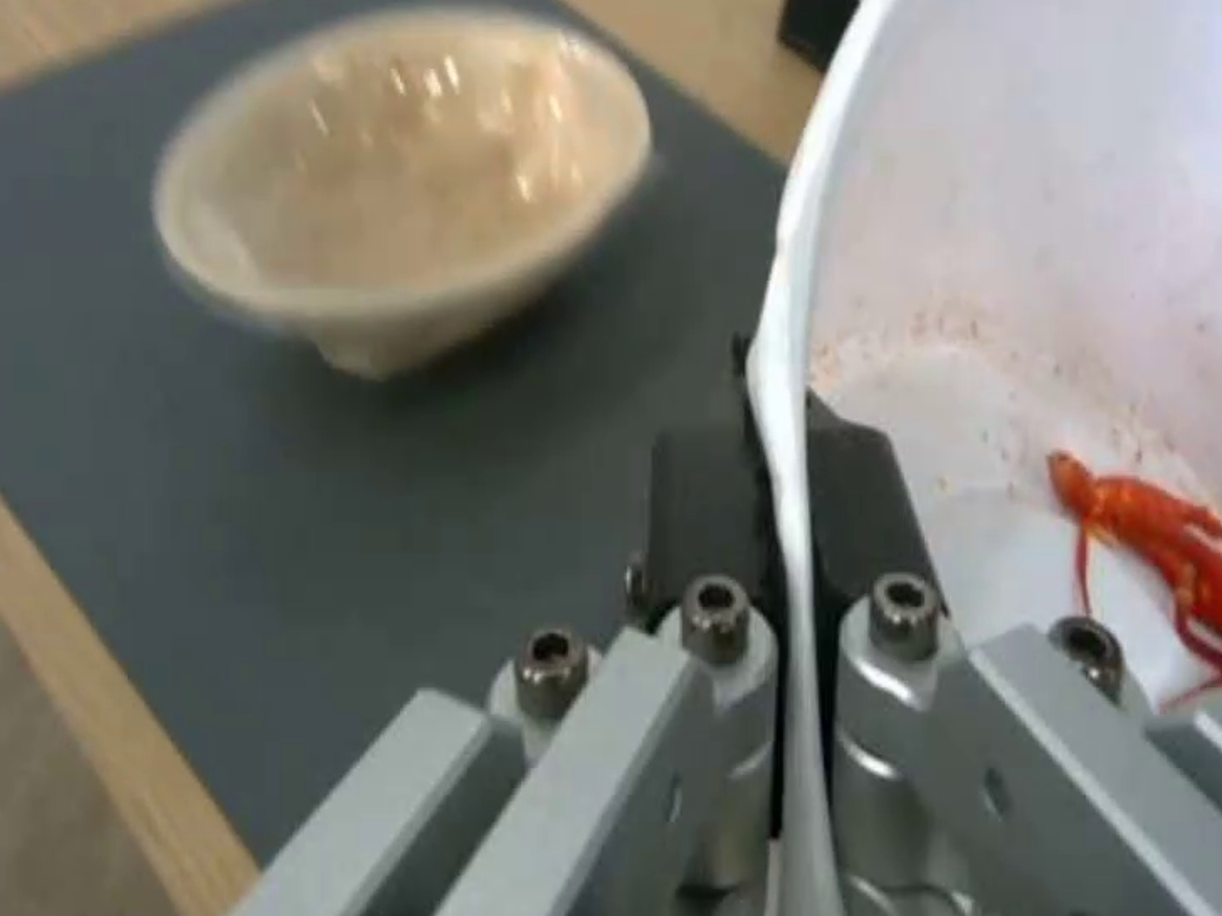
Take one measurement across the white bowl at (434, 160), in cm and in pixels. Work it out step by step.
Physical size ≈ 21.1 cm
Endpoints: (198, 288), (618, 62)
Apparent size = sqrt((618 - 198)^2 + (288 - 62)^2) = 477 px
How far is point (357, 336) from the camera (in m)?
0.318
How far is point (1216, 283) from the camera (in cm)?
20.6
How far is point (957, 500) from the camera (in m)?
0.202
